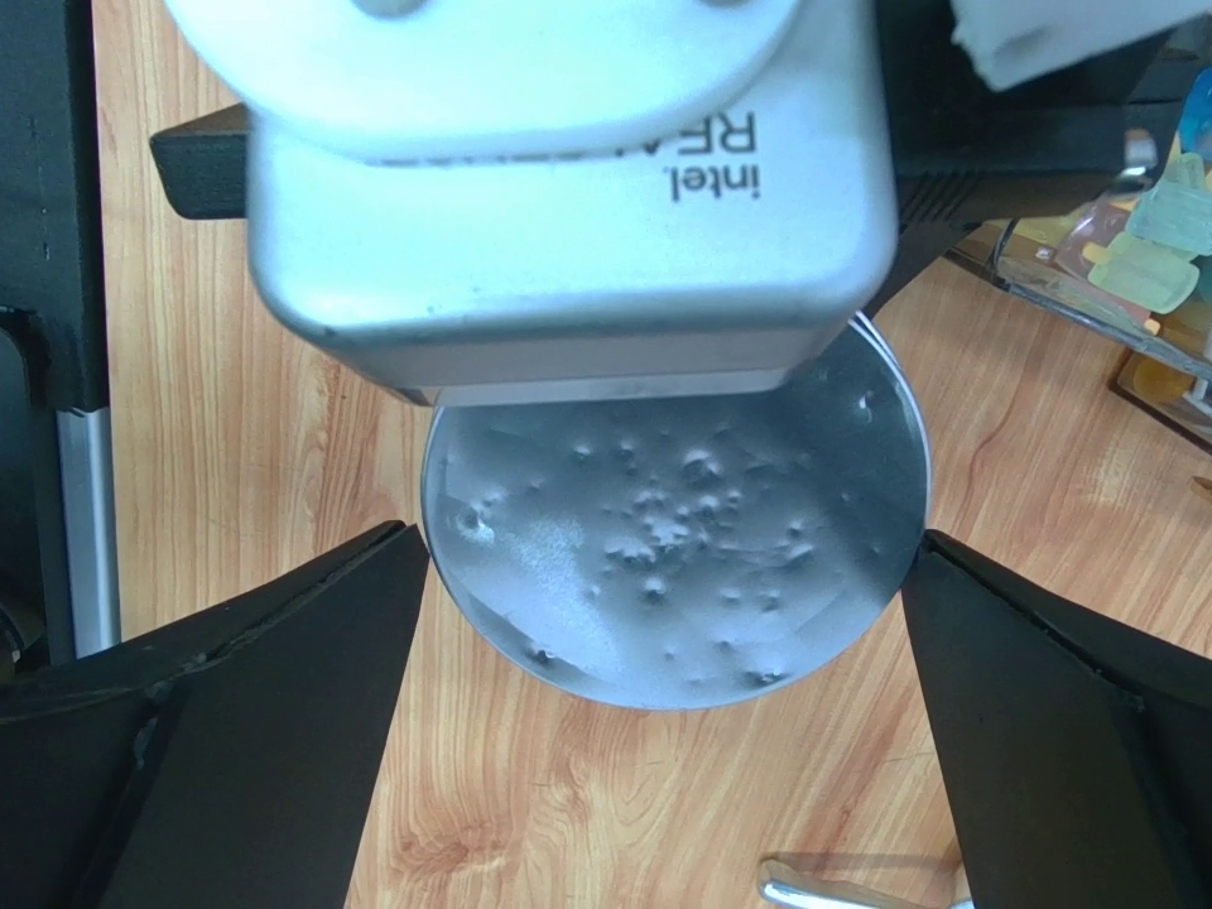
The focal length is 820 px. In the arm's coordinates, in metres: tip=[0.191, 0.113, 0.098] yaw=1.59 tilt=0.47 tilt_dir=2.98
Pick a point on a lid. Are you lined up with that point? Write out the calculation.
Lid: pixel (677, 540)
Spot straight below the gripper: (655, 546)
Error right in the image ≈ 0.002 m
Error up in the image ≈ 0.009 m
Image right, in the arm's axes = (cos(yaw), sin(yaw)) = (cos(1.59), sin(1.59)) = (-0.019, 1.000)
Image up, in the arm's axes = (-sin(yaw), cos(yaw)) = (-1.000, -0.019)
Move = error right * image right + error up * image up = 0.002 * (-0.019, 1.000) + 0.009 * (-1.000, -0.019) = (-0.009, 0.002) m
Goal = tip + move = (0.191, 0.113) + (-0.009, 0.002) = (0.182, 0.115) m
Length of the move = sqrt((-0.009)^2 + 0.002^2) = 0.009 m
Lined up (within 0.02 m)? 0.009 < 0.02, so yes
